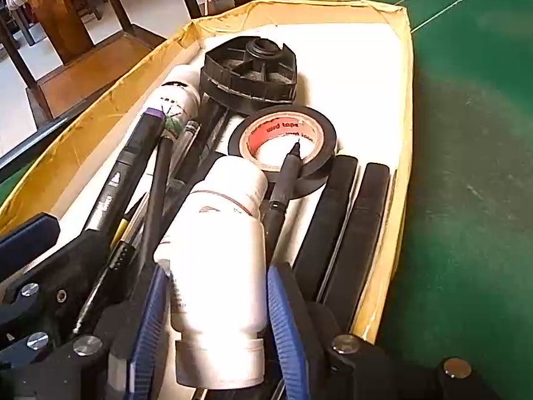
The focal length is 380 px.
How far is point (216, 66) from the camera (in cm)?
22.9
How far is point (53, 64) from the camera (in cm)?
258.5
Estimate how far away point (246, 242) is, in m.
0.116
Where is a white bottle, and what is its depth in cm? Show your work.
Position in the image: (210, 250)
Endpoints: (169, 272), (264, 272)
Size in the image = 264 - 169 = 95 px
Real size: about 3.0 cm
Depth = focal length * real size / size in the image = 380 * 3.0 / 95 = 12.0 cm
